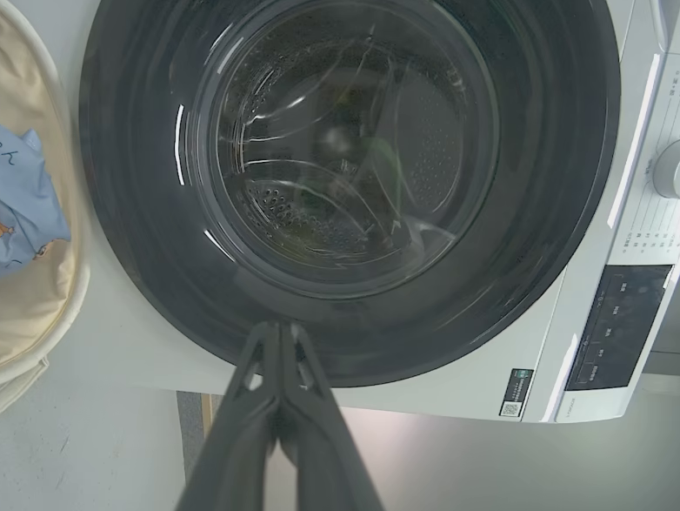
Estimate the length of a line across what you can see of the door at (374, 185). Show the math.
Physical size ≈ 49.2 cm
Edge pixels: (89, 185), (603, 185)
Size in the image = 603 - 89 = 514 px
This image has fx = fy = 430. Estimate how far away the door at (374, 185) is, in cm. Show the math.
Distance from the camera = focal length · physical size / size in the image = 430 · 49.2 / 514 = 41.2 cm
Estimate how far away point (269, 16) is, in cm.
40.9
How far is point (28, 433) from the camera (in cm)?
70.2
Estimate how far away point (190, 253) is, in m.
0.468
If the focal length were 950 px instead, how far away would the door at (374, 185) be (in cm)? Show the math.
Distance from the camera = focal length · physical size / size in the image = 950 · 49.2 / 514 = 90.9 cm
